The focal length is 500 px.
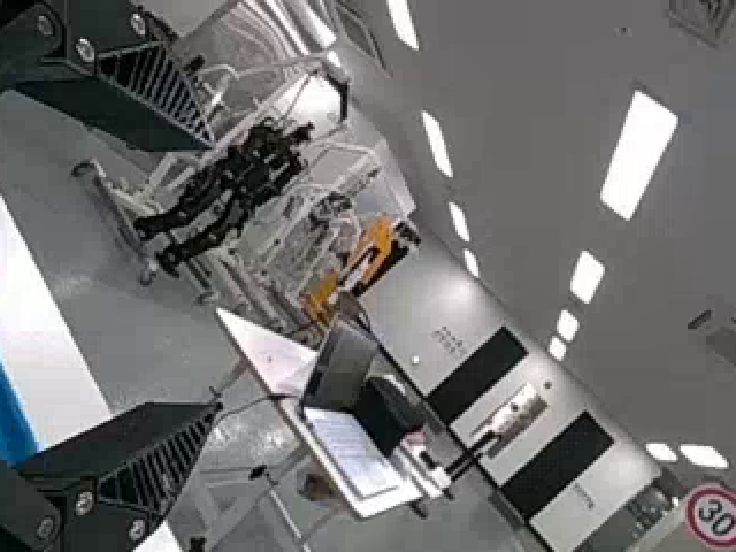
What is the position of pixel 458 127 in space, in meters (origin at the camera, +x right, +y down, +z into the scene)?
(0.922, -1.501, 5.002)

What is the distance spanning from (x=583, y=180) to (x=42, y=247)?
11.498ft

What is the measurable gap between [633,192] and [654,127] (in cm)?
68.0

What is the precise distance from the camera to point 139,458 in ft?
0.449

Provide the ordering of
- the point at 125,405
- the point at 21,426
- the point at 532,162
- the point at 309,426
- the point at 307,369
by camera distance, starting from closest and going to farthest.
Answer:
the point at 21,426 → the point at 309,426 → the point at 307,369 → the point at 125,405 → the point at 532,162

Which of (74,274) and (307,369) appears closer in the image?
(307,369)

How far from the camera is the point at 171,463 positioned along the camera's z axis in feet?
0.489

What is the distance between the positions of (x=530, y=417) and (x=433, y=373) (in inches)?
70.40

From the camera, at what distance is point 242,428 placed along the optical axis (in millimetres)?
2655

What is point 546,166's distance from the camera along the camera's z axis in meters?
4.050

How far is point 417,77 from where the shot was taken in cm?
492.9

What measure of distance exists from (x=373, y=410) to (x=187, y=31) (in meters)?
4.999

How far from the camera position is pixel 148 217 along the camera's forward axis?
10.786ft

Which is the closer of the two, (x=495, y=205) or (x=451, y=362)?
(x=495, y=205)

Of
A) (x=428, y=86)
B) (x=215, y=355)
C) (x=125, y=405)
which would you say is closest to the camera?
(x=125, y=405)

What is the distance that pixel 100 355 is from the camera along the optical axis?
2.126 meters

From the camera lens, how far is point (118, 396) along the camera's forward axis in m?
2.008

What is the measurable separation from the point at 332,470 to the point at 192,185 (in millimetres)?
2661

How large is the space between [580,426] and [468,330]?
8.167 ft

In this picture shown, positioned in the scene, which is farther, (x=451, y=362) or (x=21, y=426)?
(x=451, y=362)

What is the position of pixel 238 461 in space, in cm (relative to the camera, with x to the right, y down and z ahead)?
(-60.4, 86.5, 235.9)

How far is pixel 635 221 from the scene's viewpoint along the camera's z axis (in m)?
3.522

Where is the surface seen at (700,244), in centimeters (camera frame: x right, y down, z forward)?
(213.0, -19.9, 308.1)
